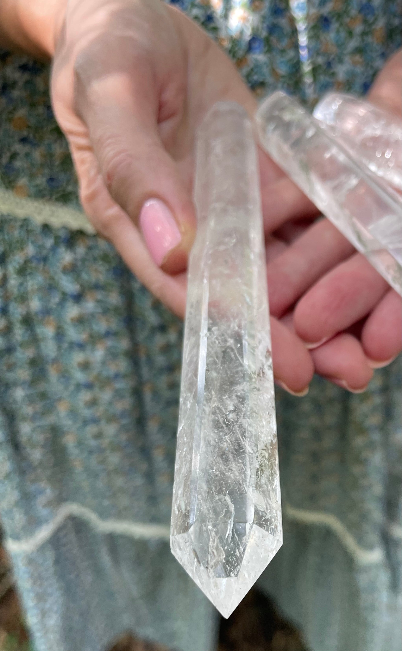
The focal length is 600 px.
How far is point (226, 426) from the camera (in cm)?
13.9
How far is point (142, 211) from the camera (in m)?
0.177
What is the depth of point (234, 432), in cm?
13.9
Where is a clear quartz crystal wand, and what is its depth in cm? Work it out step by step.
Location: (225, 375)
Edges: (225, 614), (228, 102)
Size in pixels = √((228 - 225)² + (614 - 102)²) = 512 px
Real size ≈ 12.5 cm
Depth = focal length × real size / size in pixels = 600 × 12.5 / 512 = 14.6 cm
